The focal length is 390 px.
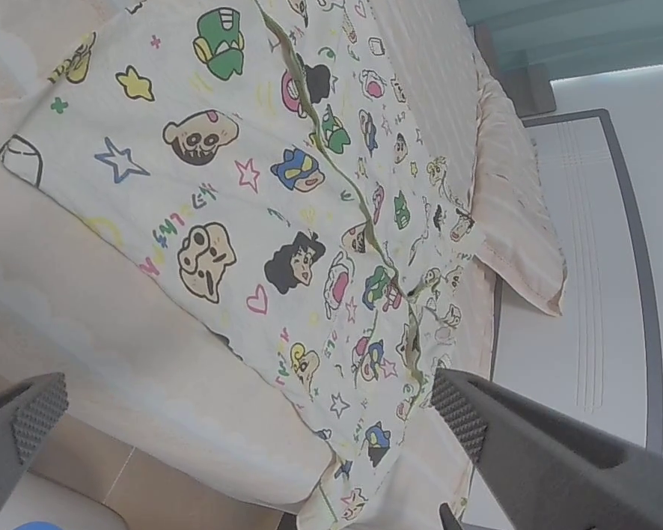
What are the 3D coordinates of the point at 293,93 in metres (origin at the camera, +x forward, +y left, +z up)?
(0.282, 0.027, 0.132)

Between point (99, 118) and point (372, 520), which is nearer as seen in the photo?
point (99, 118)

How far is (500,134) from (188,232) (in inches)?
40.93

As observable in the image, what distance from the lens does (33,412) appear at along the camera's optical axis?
0.07 meters

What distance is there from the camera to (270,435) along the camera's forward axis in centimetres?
29.0

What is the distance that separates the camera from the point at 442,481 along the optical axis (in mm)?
755

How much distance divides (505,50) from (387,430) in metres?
1.82

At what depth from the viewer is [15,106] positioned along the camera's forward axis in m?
0.12

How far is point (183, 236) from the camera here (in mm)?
210

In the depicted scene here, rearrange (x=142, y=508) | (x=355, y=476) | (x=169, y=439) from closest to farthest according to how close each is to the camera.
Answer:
(x=169, y=439)
(x=355, y=476)
(x=142, y=508)

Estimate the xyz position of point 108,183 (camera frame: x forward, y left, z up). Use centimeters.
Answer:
(16.6, 10.9, 3.8)

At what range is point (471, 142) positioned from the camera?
37.20 inches

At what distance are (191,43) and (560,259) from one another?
3.712ft

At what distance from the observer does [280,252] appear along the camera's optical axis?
284 mm

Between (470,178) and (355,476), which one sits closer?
(355,476)

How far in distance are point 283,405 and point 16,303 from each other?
0.21 metres

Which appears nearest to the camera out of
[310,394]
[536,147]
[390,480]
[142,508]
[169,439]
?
[169,439]

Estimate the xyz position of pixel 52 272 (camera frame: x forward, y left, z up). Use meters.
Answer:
(0.147, 0.124, -0.008)

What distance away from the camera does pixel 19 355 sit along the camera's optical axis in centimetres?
15.1

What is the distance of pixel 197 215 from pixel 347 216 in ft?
0.60

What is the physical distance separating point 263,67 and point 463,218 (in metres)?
0.50

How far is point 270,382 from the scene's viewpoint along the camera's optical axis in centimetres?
28.3

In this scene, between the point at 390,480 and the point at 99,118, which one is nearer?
the point at 99,118
